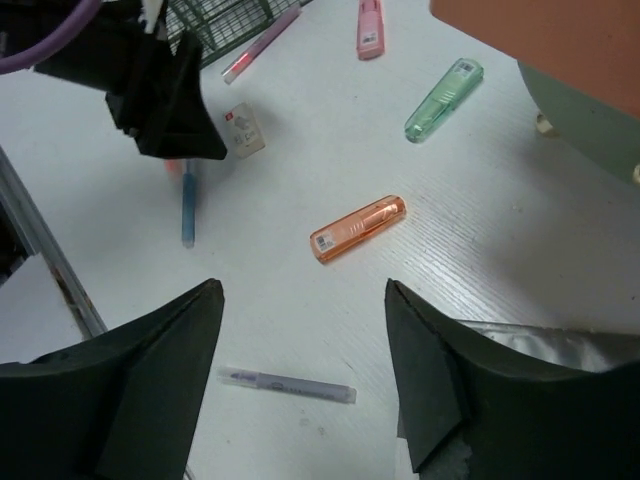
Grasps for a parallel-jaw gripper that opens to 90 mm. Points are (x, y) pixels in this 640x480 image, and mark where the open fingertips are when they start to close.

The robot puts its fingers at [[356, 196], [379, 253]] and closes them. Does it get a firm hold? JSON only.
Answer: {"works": true}

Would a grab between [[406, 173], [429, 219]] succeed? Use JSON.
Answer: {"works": false, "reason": "misses"}

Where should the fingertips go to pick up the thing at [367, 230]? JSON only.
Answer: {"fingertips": [[347, 207], [371, 251]]}

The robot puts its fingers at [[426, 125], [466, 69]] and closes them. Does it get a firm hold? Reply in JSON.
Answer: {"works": false, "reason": "too_narrow"}

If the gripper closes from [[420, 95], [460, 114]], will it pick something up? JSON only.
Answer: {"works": true}

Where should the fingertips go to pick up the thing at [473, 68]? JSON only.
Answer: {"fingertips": [[421, 92], [463, 115]]}

